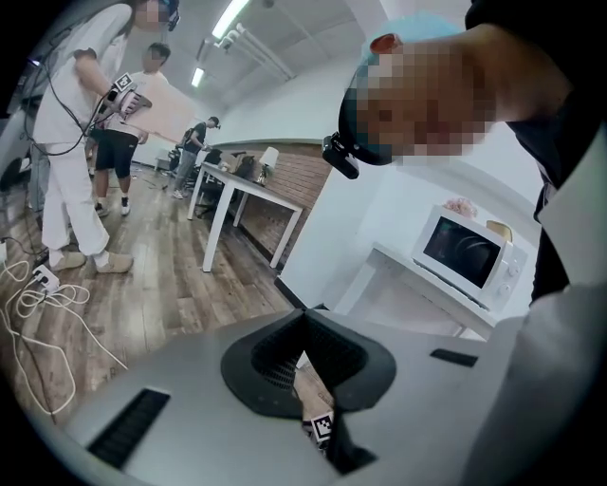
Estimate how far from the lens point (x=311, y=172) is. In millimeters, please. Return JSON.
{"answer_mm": 1417}

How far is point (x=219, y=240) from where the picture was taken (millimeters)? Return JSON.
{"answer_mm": 1563}

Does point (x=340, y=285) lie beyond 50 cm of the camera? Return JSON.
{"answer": true}

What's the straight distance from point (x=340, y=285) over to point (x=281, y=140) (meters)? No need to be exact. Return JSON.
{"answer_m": 1.89}

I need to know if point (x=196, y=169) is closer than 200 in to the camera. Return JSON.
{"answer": true}

